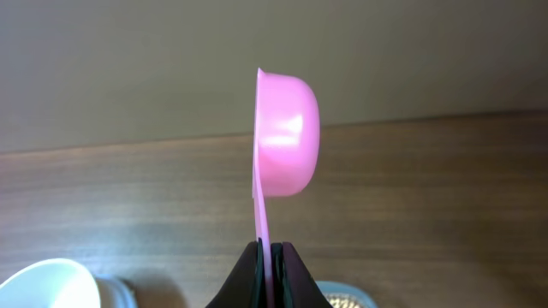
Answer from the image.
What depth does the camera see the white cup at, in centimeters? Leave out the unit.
37.3
